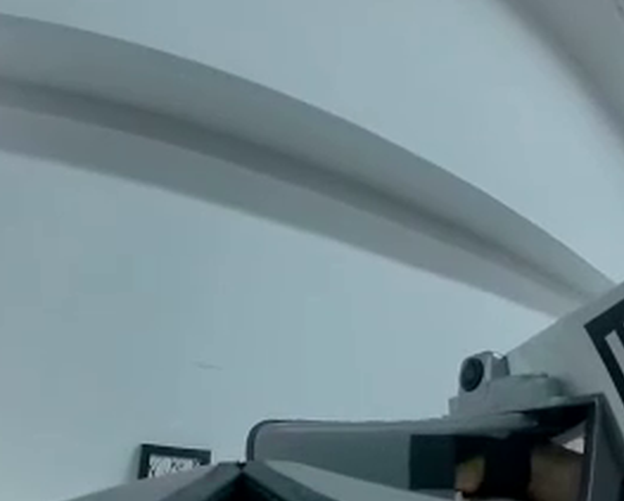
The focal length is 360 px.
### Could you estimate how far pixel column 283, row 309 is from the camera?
64.8 cm

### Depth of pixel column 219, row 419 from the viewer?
53.0 cm

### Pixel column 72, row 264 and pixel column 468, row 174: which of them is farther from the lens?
pixel column 468, row 174

